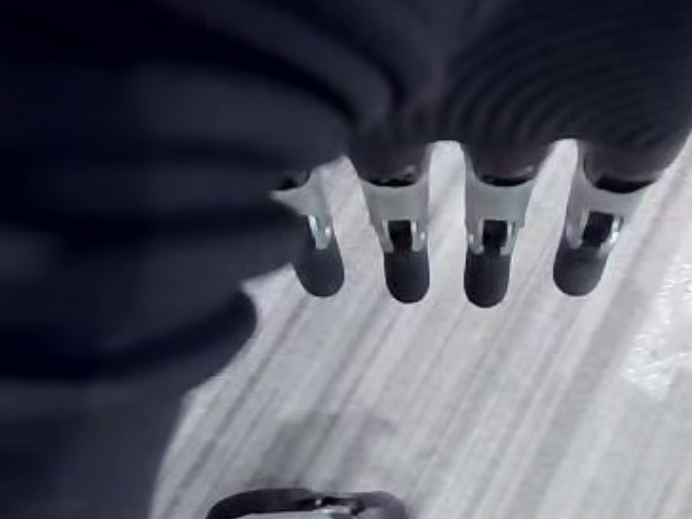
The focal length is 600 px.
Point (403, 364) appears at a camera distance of 62.6 centimeters.
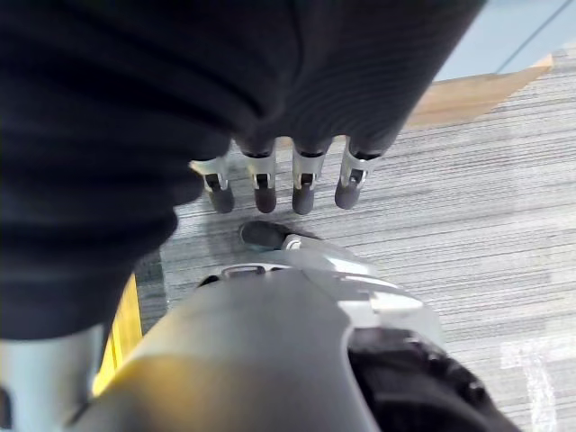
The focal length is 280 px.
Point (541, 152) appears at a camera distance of 58.5 centimeters.
